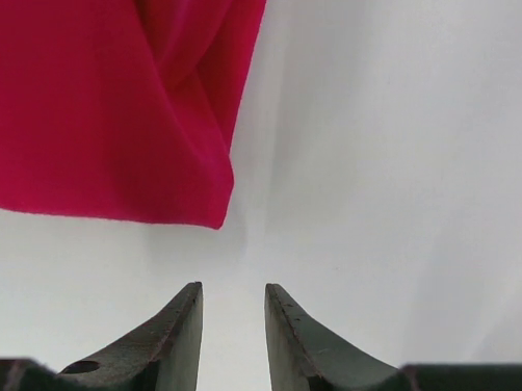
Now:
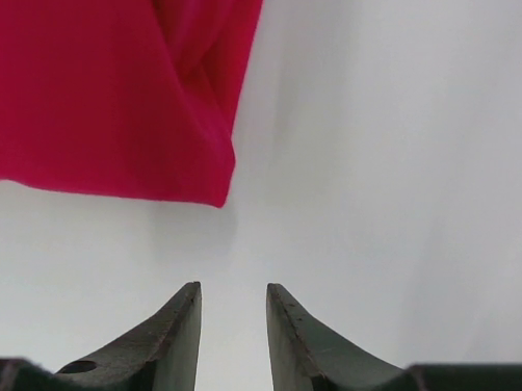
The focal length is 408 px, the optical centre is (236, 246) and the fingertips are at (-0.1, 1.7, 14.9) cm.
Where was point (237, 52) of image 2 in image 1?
[237, 57]
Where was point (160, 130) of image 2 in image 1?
[147, 151]
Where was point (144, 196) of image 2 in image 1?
[133, 217]
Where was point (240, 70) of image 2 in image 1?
[241, 76]
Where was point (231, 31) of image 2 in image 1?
[229, 33]
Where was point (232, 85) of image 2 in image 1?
[231, 94]
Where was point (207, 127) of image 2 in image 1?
[200, 142]
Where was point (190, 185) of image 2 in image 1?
[184, 206]
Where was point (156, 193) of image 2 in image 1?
[146, 215]
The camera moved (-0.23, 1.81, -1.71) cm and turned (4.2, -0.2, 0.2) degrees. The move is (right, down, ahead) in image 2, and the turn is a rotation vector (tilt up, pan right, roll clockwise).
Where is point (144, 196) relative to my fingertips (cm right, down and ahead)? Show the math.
Match in image 1: (133, 217)
Lens distortion: small
With the camera's turn undone = (133, 217) rotated by (-4.2, 0.2, -0.2) degrees = (135, 247)
Disparity in y = 247 - 196 = 51 px
Pixels from centre = 247 - 246 = 1 px
Depth = (focal length * move down - pixels from centre * move ahead) / disparity = (408 * 1.81 - 1 * (-1.71)) / 51 = (738.48 - (-1.71)) / 51 = 740.19 / 51 = 14.5 cm
Right of the camera = (x - centre x) * depth / focal length = (144 - 236) * 14.5 / 408 = -3.3 cm
Down from the camera = (y - centre y) * depth / focal length = (196 - 246) * 14.5 / 408 = -1.8 cm
From the fingertips = (right, down, depth) - fingertips = (-3.3, -1.8, 14.5) - (-0.1, 1.7, 14.9) = (-3.2, -3.5, -0.4) cm
Between the fingers? no
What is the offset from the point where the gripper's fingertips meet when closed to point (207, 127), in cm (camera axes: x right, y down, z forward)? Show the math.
Match in image 1: (200, 142)
Lens distortion: small
With the camera's turn undone = (200, 142) rotated by (-4.2, 0.2, -0.2) degrees = (202, 173)
Disparity in y = 173 - 127 = 46 px
Pixels from centre = 173 - 246 = -73 px
Depth = (focal length * move down - pixels from centre * move ahead) / disparity = (408 * 1.81 - (-73) * (-1.71)) / 46 = (738.48 - 124.83) / 46 = 613.65 / 46 = 13.3 cm
Right of the camera = (x - centre x) * depth / focal length = (207 - 236) * 13.3 / 408 = -0.9 cm
Down from the camera = (y - centre y) * depth / focal length = (127 - 246) * 13.3 / 408 = -3.9 cm
From the fingertips = (right, down, depth) - fingertips = (-0.9, -3.9, 13.3) - (-0.1, 1.7, 14.9) = (-0.8, -5.6, -1.6) cm
Between the fingers? no
